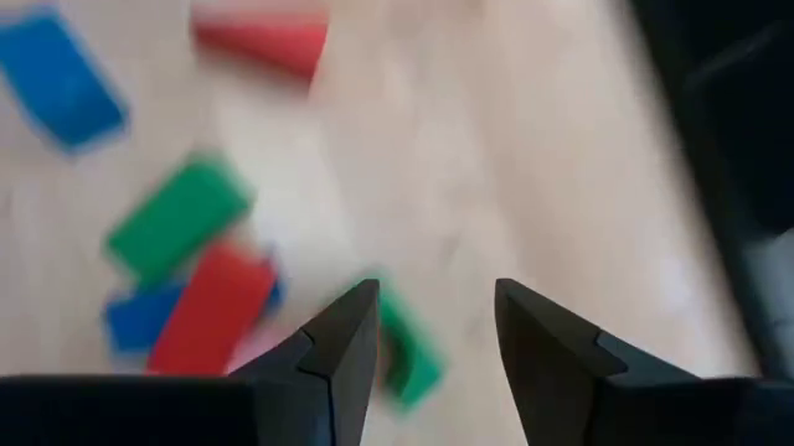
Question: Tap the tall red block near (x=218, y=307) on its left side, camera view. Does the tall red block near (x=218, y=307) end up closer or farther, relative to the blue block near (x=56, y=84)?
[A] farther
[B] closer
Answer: A

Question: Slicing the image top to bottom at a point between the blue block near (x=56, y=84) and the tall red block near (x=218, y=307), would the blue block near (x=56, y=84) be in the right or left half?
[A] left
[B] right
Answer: A

